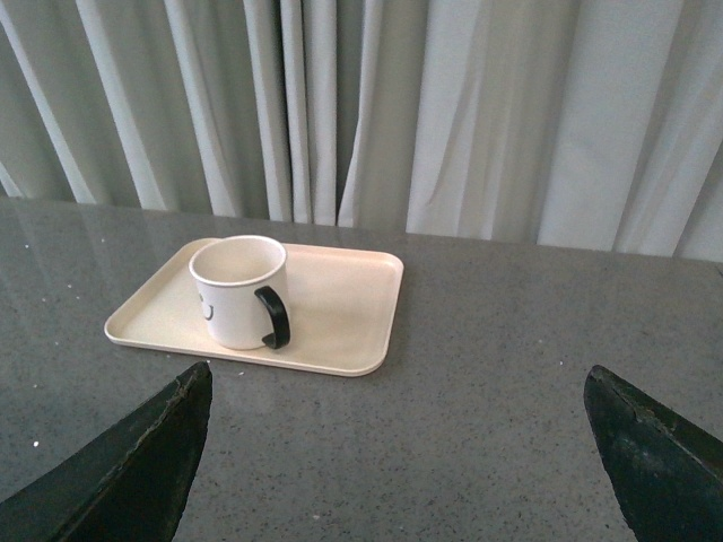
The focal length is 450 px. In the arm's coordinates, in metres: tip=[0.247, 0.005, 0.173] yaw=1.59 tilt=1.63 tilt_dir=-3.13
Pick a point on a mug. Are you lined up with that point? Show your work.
Mug: at (240, 271)
Going straight down, the gripper lands: below the image
Gap right in the image ≈ -0.138 m
Gap up in the image ≈ 0.345 m
Image right, in the arm's axes = (cos(yaw), sin(yaw)) = (cos(1.59), sin(1.59)) = (-0.019, 1.000)
Image up, in the arm's axes = (-sin(yaw), cos(yaw)) = (-1.000, -0.019)
Move = gap right · image right + gap up · image up = -0.138 · (-0.019, 1.000) + 0.345 · (-1.000, -0.019) = (-0.342, -0.145) m
Target = tip + move = (0.247, 0.005) + (-0.342, -0.145) = (-0.095, -0.140) m
Distance to move = √((-0.342)² + (-0.145)²) = 0.371 m
Lined up (within 0.02 m)? 0.371 ≥ 0.02, so no
